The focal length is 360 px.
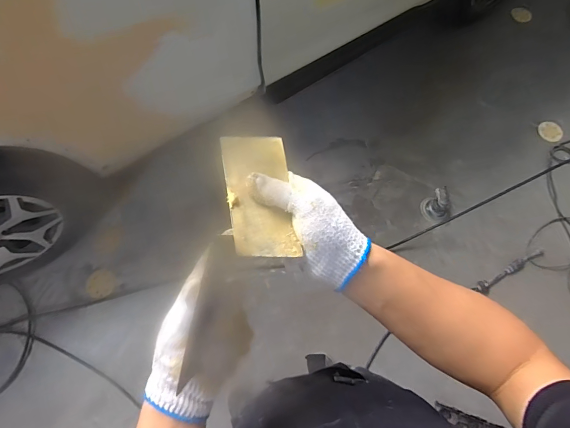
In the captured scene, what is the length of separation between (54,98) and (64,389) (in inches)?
43.32

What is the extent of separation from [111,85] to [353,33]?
3.673 ft

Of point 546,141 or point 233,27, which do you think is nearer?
point 233,27

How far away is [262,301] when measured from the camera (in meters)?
1.478

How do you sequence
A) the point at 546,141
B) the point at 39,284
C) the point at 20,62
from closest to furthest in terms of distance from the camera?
the point at 20,62
the point at 39,284
the point at 546,141

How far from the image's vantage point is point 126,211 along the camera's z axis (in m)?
1.573

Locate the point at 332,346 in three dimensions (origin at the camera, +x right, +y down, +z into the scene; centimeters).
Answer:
(19.1, 54.0, 147.0)

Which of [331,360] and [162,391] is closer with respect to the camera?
[162,391]

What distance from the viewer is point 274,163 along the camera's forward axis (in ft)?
1.245

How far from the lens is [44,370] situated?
1379mm

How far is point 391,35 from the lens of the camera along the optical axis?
200.6cm

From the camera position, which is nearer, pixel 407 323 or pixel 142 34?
pixel 407 323

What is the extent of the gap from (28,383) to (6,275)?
44.0 cm

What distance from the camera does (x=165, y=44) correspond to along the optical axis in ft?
3.519

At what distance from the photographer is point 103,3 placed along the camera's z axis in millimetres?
889

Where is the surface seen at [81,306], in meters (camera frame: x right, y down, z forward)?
(-0.856, 0.389, 1.470)

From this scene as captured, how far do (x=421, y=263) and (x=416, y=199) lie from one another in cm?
30.5

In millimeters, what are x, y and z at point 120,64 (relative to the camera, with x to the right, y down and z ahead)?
(-491, -448, 1051)

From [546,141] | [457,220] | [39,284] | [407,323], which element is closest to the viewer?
[407,323]

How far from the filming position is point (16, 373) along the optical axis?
137.8 centimetres

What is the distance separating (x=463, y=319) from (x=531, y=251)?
159.0 cm

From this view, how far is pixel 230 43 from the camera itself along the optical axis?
44.45 inches

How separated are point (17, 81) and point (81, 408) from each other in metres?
1.187
